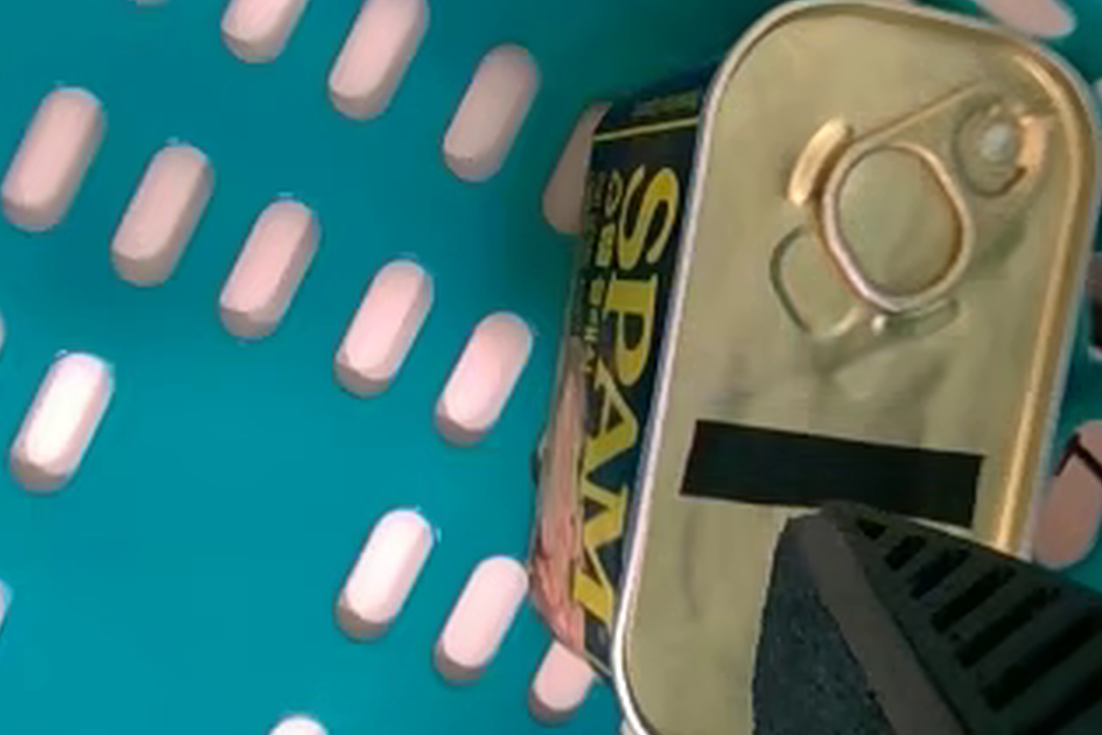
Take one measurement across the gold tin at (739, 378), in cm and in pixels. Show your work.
Real size ~ 6.6 cm
Opposite edges: (568, 344), (1052, 441)
Size in the image = sqrt((1052 - 568)**2 + (441 - 344)**2) = 494 px
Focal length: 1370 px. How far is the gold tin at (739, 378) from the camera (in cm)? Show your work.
Depth = focal length * real size / size in the image = 1370 * 6.6 / 494 = 18.3 cm
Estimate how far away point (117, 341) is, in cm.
20.7
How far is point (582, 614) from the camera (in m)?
0.191
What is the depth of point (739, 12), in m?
0.209
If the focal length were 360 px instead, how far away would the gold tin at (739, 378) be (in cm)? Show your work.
Depth = focal length * real size / size in the image = 360 * 6.6 / 494 = 4.8 cm
